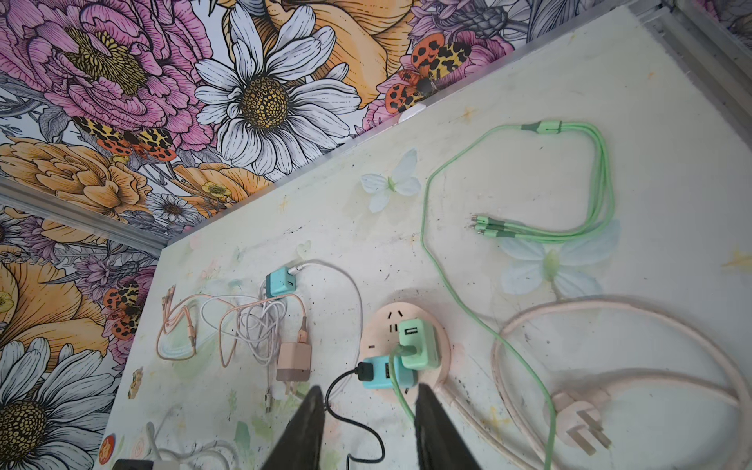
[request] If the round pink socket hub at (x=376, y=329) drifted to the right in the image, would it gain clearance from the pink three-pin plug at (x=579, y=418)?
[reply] No
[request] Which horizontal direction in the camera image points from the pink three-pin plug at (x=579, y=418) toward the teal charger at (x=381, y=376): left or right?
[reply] Left
